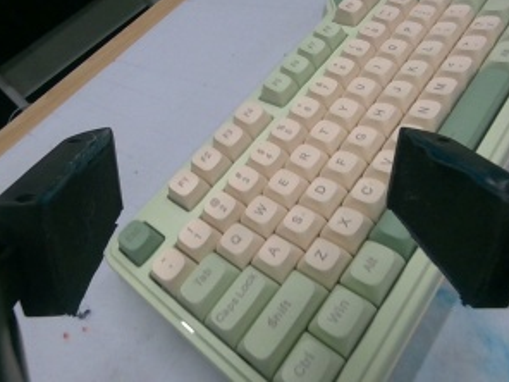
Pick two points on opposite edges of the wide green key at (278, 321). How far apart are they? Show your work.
Actual size ≈ 1.6 cm
Endpoints: (263, 311), (297, 334)
Apparent size = √((297 − 263)² + (334 − 311)²) = 41 px
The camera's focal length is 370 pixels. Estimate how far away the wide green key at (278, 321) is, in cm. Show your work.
Depth = focal length × actual size / apparent size = 370 × 1.6 / 41 = 14.4 cm
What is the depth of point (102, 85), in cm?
38.7
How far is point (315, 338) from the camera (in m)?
0.141
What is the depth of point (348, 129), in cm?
20.1
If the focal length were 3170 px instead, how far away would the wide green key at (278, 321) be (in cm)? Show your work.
Depth = focal length × actual size / apparent size = 3170 × 1.6 / 41 = 123.7 cm
